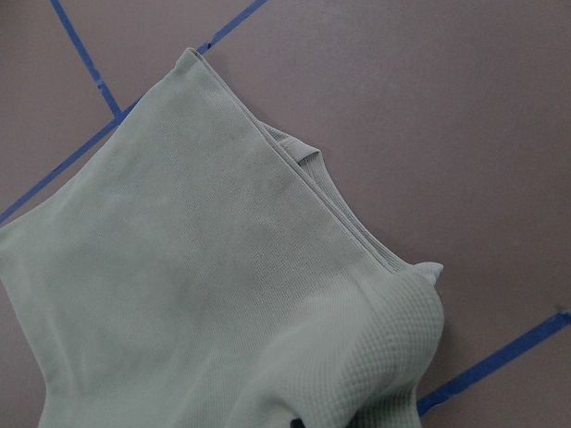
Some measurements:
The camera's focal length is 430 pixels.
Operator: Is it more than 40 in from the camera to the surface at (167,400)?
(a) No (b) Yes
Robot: a
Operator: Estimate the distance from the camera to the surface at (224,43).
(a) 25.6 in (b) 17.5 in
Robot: b
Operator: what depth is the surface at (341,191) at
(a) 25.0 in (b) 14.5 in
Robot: b
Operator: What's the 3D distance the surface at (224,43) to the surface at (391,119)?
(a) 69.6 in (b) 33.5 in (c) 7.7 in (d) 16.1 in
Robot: c
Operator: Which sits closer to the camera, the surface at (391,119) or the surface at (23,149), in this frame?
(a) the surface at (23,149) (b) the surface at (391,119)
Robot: b
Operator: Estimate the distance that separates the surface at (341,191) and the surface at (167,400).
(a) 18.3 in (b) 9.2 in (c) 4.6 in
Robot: b
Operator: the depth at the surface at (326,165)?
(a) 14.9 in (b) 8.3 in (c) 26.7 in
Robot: a
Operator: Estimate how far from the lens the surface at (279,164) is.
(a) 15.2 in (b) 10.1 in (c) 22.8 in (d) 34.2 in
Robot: a
